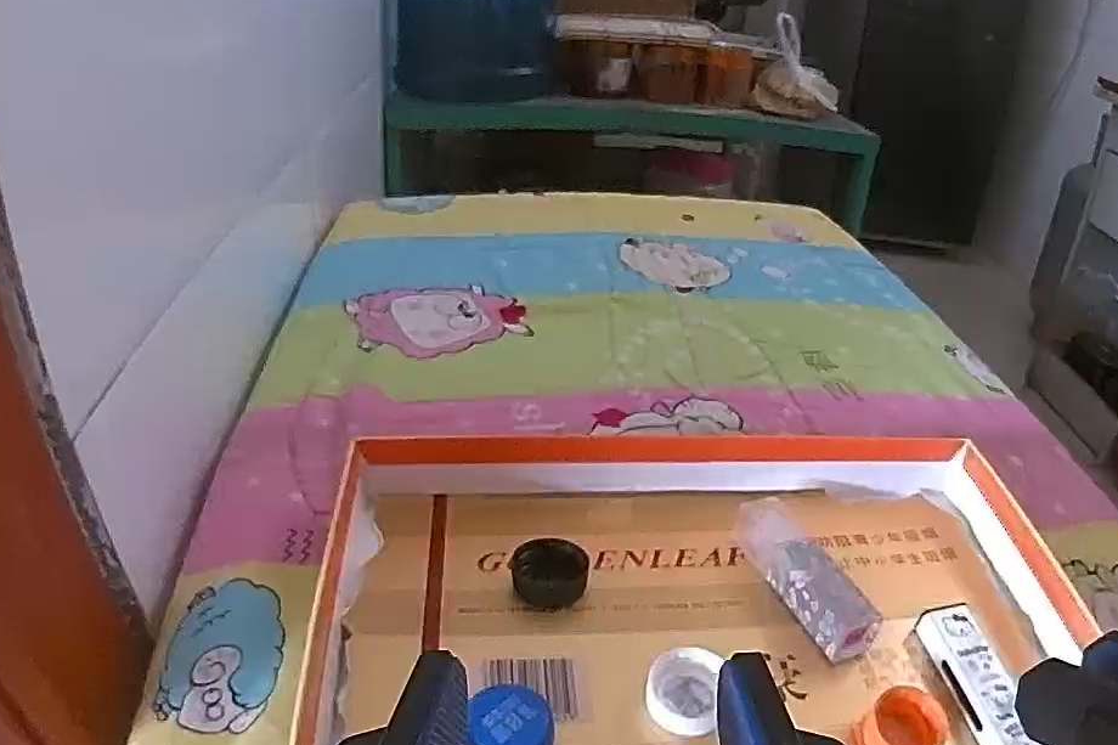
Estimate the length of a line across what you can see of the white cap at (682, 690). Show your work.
True span ≈ 3.2 cm
Edge pixels: (677, 737), (687, 647)
Span in pixels = √((687 − 677)² + (737 − 647)²) = 91 px
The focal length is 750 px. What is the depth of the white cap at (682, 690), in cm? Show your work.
Distance from the camera = focal length × true span ÷ span in pixels = 750 × 3.2 ÷ 91 = 26.4 cm
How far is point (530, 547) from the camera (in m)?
0.30
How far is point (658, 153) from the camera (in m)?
1.79
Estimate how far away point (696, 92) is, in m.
1.14
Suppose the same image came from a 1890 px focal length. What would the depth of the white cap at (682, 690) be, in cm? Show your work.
Distance from the camera = focal length × true span ÷ span in pixels = 1890 × 3.2 ÷ 91 = 66.5 cm
